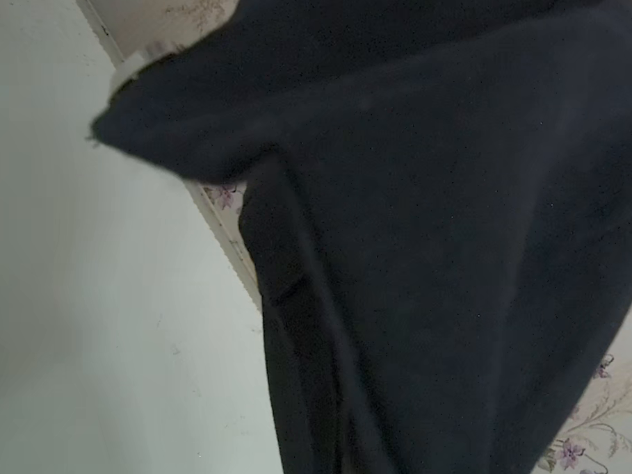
<question>For this image, is the camera closer to the spot at pixel (87, 223) or not, when compared with the spot at pixel (203, 242)?</question>
<answer>Yes.</answer>
<question>Give the depth of the spot at pixel (21, 96) relative to the camera. Answer in a sentence.</question>
<answer>In camera coordinates, the spot at pixel (21, 96) has a depth of 0.305 m.</answer>
<question>Any idea how far the spot at pixel (590, 448) is from the spot at pixel (203, 242)? Answer in a sentence.</question>
<answer>Measured point to point, the spot at pixel (590, 448) and the spot at pixel (203, 242) are 0.348 m apart.</answer>
<question>What's the distance to the spot at pixel (39, 158) from the camera position? Answer in a sentence.</question>
<answer>Measured from the camera, the spot at pixel (39, 158) is 0.296 m away.</answer>
